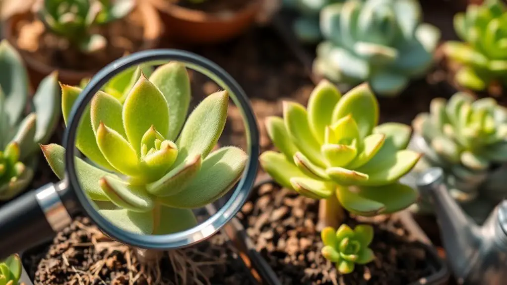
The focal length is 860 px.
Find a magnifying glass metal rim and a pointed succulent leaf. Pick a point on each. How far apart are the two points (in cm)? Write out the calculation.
Magnifying glass metal rim: at (241, 186), depth ≈ 33.0 cm
Pointed succulent leaf: at (211, 179), depth ≈ 34.0 cm
Offset in the image plane ≈ 1.2 cm
Depth offset = 34.0 − 33.0 = 1.0 cm
Straight-line distance = √(offset in the image plane² + depth offset²) = √(1.2² + 1.0²) = 1.6 cm
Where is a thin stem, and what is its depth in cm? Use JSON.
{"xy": [330, 213], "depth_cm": 39.4}
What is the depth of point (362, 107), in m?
0.385
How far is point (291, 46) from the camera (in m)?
0.534
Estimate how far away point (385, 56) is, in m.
0.460
